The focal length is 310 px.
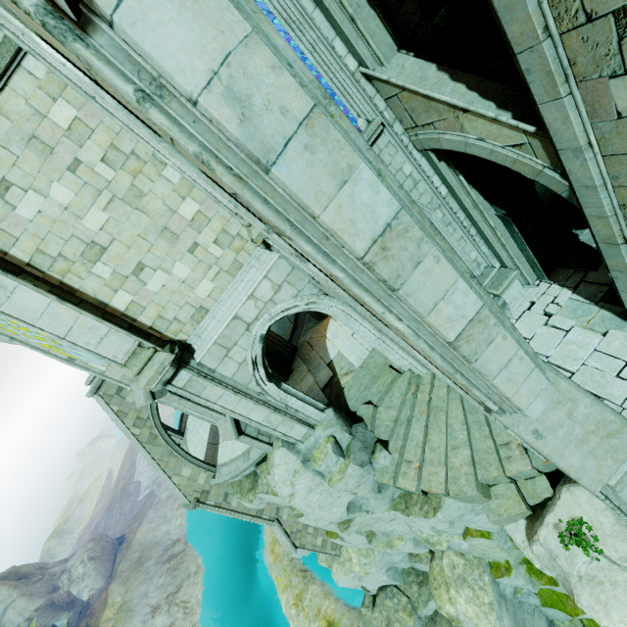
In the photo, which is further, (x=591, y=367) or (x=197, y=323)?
(x=591, y=367)

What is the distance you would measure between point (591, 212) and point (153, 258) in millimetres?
8876

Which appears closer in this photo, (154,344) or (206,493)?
(154,344)

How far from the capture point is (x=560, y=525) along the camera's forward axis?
284 inches

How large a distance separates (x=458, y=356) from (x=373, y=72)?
6.72 m

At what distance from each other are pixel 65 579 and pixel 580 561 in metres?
54.2

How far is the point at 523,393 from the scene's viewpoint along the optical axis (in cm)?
349

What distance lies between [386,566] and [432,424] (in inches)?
466

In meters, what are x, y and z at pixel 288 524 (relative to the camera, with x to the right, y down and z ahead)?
(-1.35, 11.43, 16.97)

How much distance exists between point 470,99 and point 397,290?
568 centimetres

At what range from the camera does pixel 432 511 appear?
28.4 feet

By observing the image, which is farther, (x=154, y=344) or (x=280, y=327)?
(x=280, y=327)

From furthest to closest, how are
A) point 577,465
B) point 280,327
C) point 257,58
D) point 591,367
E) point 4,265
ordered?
point 280,327 → point 591,367 → point 4,265 → point 577,465 → point 257,58

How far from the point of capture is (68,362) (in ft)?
25.4

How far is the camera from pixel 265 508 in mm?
16359

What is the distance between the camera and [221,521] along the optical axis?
130 ft

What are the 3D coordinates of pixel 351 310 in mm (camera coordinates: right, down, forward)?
(1031, -94, 8570)

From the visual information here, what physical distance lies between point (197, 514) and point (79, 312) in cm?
4680

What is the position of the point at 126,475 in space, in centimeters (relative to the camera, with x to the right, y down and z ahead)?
(-3566, 3098, 5991)

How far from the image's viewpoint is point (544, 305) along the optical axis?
1003 centimetres

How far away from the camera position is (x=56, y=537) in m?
65.1

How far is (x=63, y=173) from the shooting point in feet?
19.3

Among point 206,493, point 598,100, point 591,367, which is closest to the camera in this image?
point 598,100
